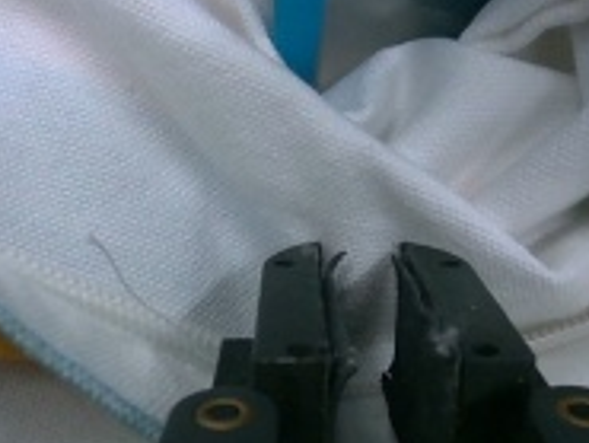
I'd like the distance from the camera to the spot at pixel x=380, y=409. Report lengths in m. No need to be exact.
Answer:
About 0.10 metres.
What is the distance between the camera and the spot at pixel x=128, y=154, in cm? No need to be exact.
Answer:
About 11 centimetres.
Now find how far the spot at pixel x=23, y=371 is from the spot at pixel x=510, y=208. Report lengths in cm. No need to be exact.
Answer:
About 8 centimetres.
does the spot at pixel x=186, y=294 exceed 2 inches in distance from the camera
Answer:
Yep.
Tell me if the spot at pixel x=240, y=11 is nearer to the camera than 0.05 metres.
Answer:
Nope.
